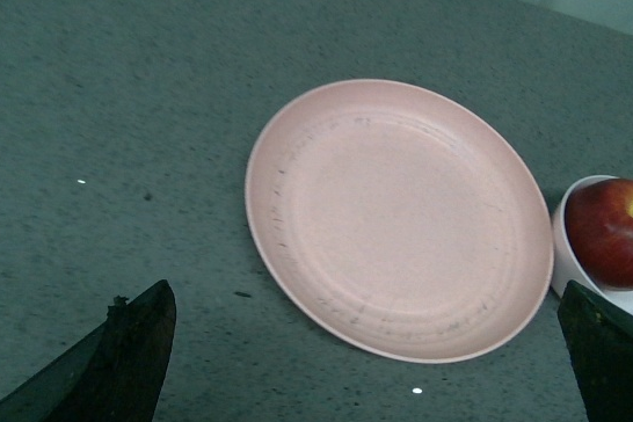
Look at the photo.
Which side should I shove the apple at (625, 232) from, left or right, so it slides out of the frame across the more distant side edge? Right.
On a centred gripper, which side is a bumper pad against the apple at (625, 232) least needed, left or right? Left.
